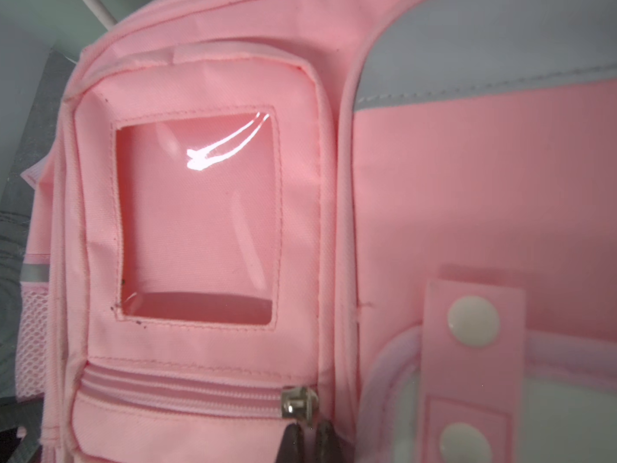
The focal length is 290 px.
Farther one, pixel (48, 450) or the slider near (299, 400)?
pixel (48, 450)
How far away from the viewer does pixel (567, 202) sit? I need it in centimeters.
about 7.4 cm
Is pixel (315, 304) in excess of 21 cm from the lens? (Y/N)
N
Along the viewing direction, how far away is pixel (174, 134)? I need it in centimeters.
about 12.0 cm
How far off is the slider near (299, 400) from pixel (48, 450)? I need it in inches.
about 5.2 in
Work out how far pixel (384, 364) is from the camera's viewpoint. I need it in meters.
about 0.088 m
